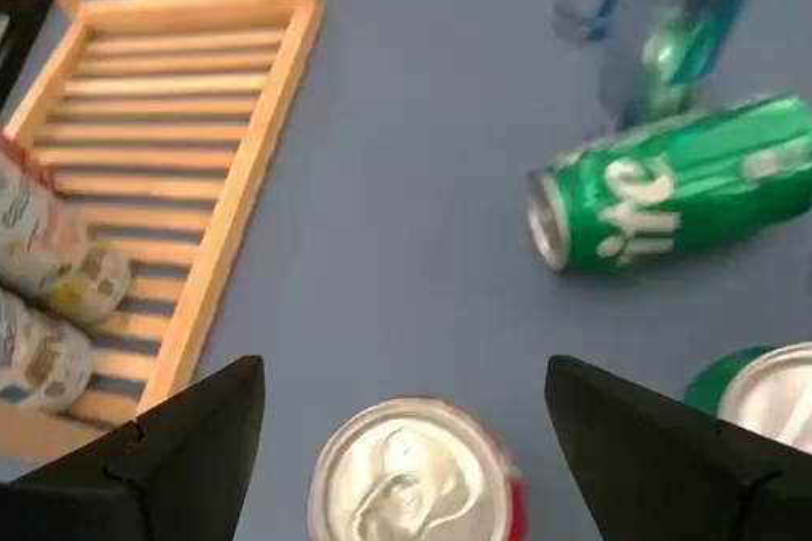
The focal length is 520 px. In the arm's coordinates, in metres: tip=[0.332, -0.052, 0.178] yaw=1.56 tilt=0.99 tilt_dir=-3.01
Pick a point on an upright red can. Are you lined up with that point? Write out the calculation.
Upright red can: at (420, 485)
Spot straight below the gripper: (428, 451)
Offset right in the image ≈ -0.003 m
Offset up in the image ≈ -0.009 m
Image right, in the arm's axes = (cos(yaw), sin(yaw)) = (cos(1.56), sin(1.56)) = (0.011, 1.000)
Image up, in the arm's axes = (-sin(yaw), cos(yaw)) = (-1.000, 0.011)
Move = offset right × image right + offset up × image up = -0.003 × (0.011, 1.000) + (-0.009) × (-1.000, 0.011) = (0.009, -0.003) m
Goal = tip + move = (0.332, -0.052) + (0.009, -0.003) = (0.341, -0.055) m
Length of the move = √(0.009² + (-0.003)²) = 0.009 m
Lined up (within 0.02 m)? 0.009 < 0.02, so yes
